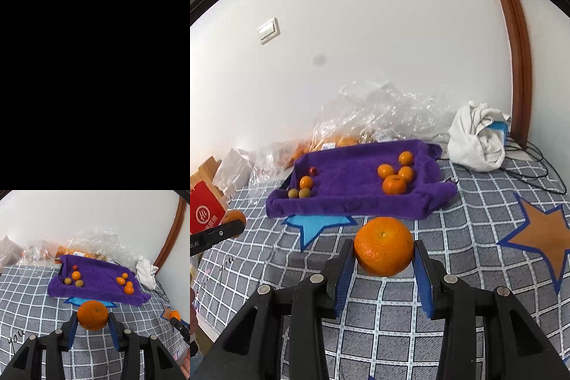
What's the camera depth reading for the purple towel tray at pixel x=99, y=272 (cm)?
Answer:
That's 41.0 cm.
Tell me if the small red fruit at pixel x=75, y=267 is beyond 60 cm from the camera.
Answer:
Nope.
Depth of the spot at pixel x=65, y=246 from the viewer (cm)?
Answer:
43.2 cm.
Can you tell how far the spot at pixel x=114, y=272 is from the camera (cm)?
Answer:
Estimated at 44.7 cm.
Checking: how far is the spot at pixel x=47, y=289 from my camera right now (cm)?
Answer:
That's 24.5 cm.
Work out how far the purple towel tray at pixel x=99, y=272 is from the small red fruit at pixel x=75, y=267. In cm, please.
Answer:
11.3 cm or so.
